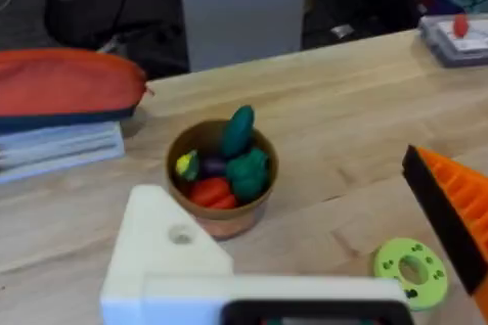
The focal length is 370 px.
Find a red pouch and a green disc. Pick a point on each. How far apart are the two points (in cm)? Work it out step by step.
Red pouch: at (28, 89), depth ≈ 48.1 cm
Green disc: at (408, 263), depth ≈ 49.3 cm
Gap in the image plane ≈ 54.7 cm
Depth gap = 49.3 − 48.1 = 1.2 cm
Distance = √(gap in the image plane² + depth gap²) = √(54.7² + 1.2²) = 54.7 cm
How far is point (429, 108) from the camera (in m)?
0.69
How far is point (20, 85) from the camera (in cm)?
47.7
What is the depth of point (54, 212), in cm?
50.3
